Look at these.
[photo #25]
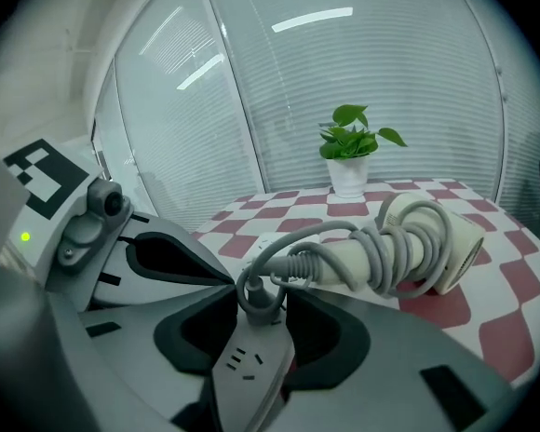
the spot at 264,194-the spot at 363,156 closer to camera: The spot at 363,156
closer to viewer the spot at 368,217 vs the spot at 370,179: The spot at 368,217
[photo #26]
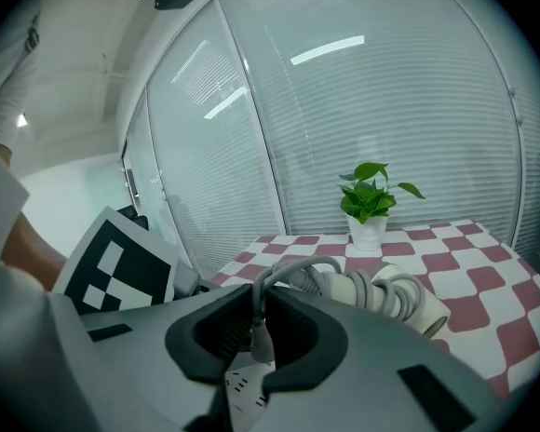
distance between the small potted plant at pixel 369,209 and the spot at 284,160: 35.9 centimeters
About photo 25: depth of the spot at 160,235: 10.1 centimeters
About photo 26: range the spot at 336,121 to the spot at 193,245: 126.1 centimeters
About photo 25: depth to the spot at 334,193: 37.3 centimeters
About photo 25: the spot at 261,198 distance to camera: 48.2 centimeters
